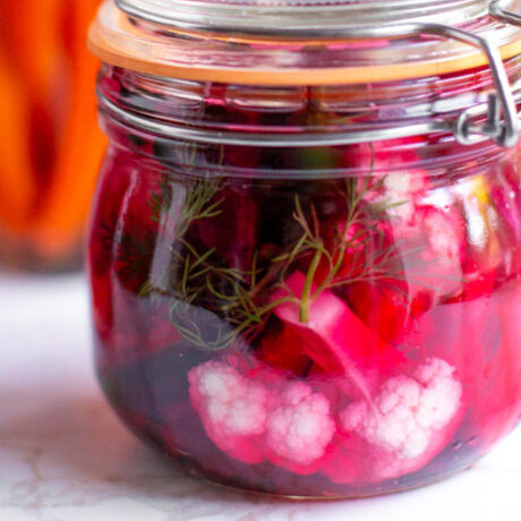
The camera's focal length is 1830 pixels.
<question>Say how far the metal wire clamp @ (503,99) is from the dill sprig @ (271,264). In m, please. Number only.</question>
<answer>0.060</answer>
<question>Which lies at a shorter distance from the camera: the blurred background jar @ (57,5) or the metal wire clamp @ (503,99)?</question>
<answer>metal wire clamp</answer>
